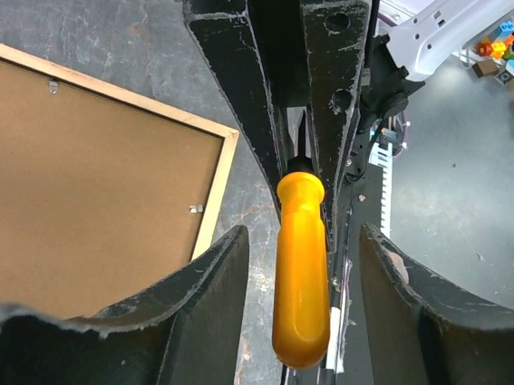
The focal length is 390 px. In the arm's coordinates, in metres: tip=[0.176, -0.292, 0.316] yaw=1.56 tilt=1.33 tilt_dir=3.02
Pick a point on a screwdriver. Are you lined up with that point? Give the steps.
Screwdriver: pixel (300, 308)
Spot straight below the gripper: (302, 232)
Offset right in the picture: about -0.012 m
Offset up in the picture: about -0.031 m
Picture right, in the arm's axes = (cos(yaw), sin(yaw)) = (cos(1.56), sin(1.56)) = (0.011, 1.000)
Picture up, in the arm's axes = (-sin(yaw), cos(yaw)) = (-1.000, 0.011)
Move = offset right * picture right + offset up * picture up = -0.012 * (0.011, 1.000) + (-0.031) * (-1.000, 0.011) = (0.031, -0.012) m
Goal = tip + move = (0.176, -0.292) + (0.031, -0.012) = (0.207, -0.304) m
Length of the move = sqrt(0.031^2 + (-0.012)^2) = 0.033 m
Lined up (within 0.02 m)? 0.033 >= 0.02, so no
